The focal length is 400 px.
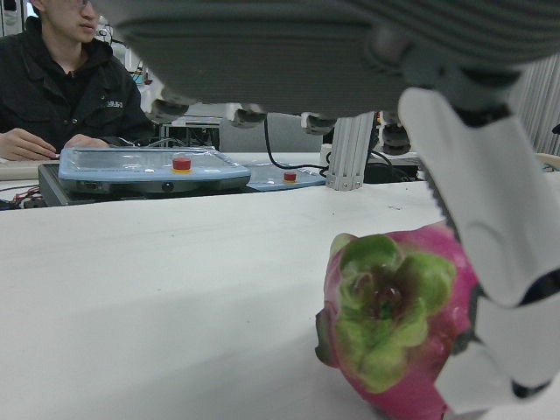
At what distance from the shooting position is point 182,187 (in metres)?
0.63

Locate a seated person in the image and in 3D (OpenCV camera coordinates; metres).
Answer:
[61,79], at (-0.654, -0.384, 1.201)

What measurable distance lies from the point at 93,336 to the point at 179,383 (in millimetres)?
76

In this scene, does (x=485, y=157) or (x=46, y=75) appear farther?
(x=46, y=75)

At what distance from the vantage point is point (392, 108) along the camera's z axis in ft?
0.35

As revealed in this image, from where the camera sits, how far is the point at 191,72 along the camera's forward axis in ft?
0.30

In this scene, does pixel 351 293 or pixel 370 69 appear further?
pixel 351 293

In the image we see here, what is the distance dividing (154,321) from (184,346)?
37 mm

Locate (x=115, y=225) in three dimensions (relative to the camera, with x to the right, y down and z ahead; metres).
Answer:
(-0.187, 0.019, 0.458)

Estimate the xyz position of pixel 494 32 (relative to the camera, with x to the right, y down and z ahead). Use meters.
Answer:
(0.033, -0.027, 0.063)

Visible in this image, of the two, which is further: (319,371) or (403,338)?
(319,371)

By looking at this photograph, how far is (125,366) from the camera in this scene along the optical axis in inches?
9.80

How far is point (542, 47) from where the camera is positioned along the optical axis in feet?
0.21

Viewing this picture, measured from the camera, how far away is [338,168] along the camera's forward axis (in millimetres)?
721

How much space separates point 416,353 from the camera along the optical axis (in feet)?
0.57

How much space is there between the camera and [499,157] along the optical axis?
0.07m

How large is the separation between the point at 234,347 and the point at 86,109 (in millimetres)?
1191

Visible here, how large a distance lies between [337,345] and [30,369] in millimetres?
182

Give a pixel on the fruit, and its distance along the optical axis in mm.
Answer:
(394,325), 180 mm
